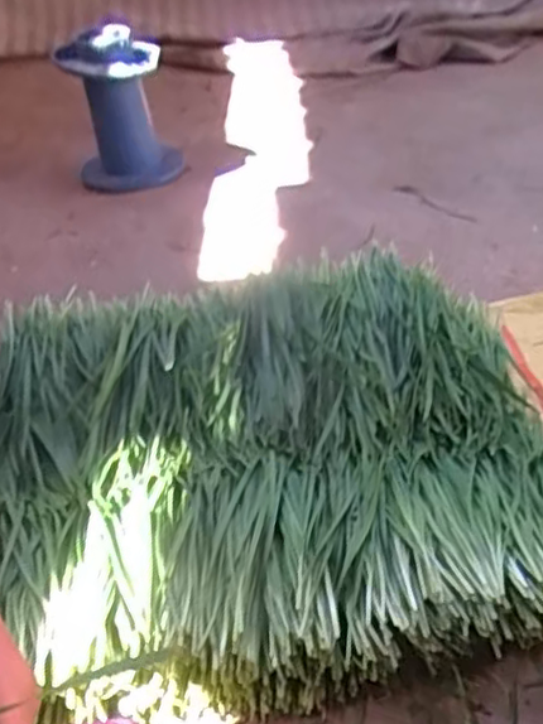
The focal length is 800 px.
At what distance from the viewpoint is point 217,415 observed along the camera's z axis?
1.05 meters

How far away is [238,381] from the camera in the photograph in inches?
43.33

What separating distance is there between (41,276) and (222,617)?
1035mm

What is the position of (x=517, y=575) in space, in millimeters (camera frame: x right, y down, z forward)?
(245, 214, 771)

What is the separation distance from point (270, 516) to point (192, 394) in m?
0.27

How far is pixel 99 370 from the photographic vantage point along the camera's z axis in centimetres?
113.7

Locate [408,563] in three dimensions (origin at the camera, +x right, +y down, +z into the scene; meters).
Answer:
(0.139, 0.205, 0.793)

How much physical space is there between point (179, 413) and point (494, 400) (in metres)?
0.43

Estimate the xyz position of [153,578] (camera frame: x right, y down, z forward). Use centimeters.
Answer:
(-12.2, 22.3, 81.8)

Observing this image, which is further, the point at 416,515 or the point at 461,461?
the point at 461,461

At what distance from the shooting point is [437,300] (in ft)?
4.11

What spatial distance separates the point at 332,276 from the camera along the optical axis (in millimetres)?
1353

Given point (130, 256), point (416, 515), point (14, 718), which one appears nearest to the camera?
point (14, 718)

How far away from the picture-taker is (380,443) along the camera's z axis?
0.98 m

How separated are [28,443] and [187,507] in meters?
0.27

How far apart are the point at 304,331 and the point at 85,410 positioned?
0.34m

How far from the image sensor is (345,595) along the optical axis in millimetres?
792

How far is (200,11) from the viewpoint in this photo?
101.03 inches

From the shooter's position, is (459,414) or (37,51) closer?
(459,414)

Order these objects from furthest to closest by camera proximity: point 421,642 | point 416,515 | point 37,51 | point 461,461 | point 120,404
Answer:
point 37,51 > point 120,404 > point 461,461 > point 416,515 > point 421,642

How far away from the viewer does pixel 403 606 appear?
29.71 inches

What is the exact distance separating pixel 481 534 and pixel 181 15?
219.5 cm

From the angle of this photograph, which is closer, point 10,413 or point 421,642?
point 421,642
